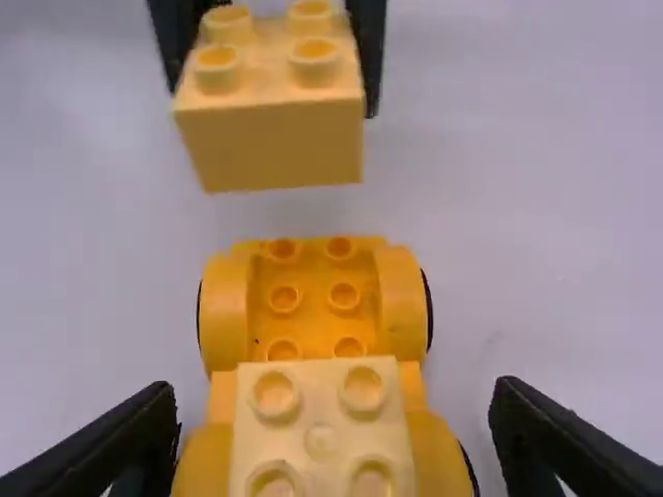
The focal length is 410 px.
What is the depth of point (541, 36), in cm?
26.5
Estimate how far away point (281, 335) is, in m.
0.10
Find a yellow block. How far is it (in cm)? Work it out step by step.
Location: (284, 299)
Opposite edges: (200, 308), (424, 296)
Size in the image = √((424 − 200)² + (308 − 296)²) = 224 px
Physical size ≈ 5.6 cm
Distance from the camera = focal length × physical size / size in the image = 410 × 5.6 / 224 = 10.2 cm
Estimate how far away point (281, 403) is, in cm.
7.7
